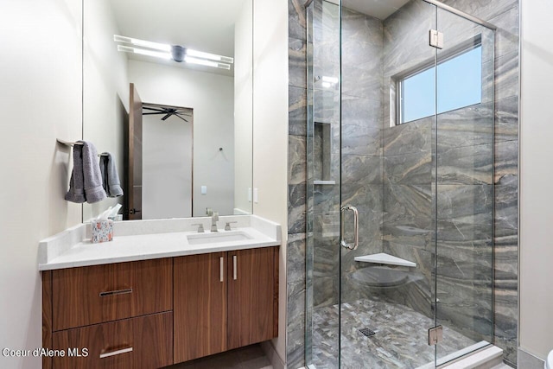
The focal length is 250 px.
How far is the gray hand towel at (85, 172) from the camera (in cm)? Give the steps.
Opposite edges: (89, 141), (78, 203)
Actual size ≈ 36.5 cm
Size in pixels = sqrt((89 - 78)^2 + (203 - 141)^2) = 63 px
Distance from the camera = focal length * actual size / size in pixels = 250 * 36.5 / 63 = 144.8 cm
